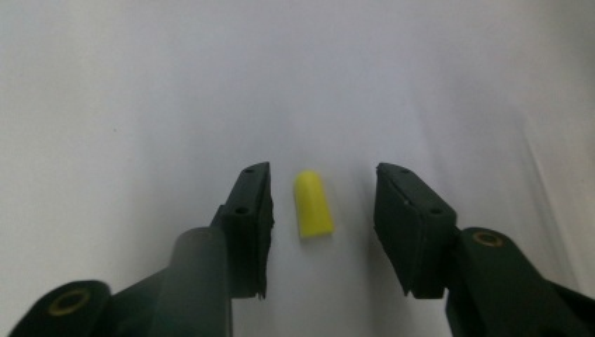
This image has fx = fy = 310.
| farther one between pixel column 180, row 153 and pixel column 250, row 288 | pixel column 180, row 153 |
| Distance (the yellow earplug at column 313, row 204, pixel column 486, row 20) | 10.8 centimeters |
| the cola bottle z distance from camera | cola bottle not visible |
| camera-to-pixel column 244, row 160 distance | 12.8 centimeters |
